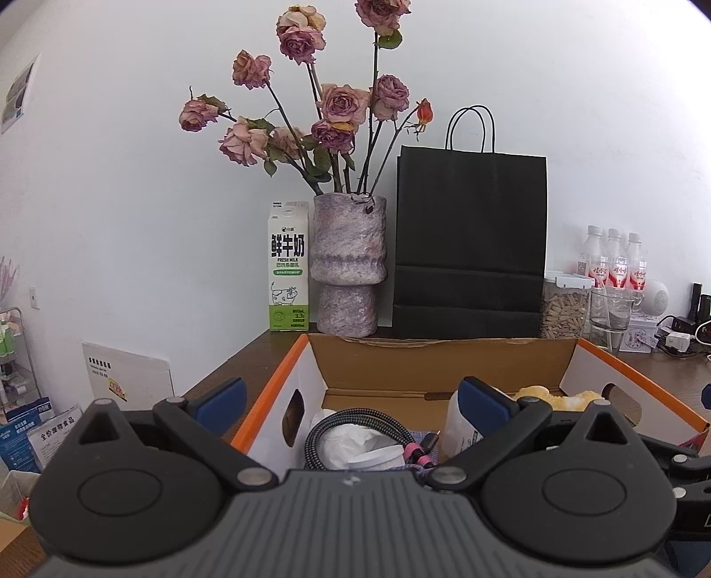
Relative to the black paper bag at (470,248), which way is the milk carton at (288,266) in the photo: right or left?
left
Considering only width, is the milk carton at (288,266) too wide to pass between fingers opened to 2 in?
yes
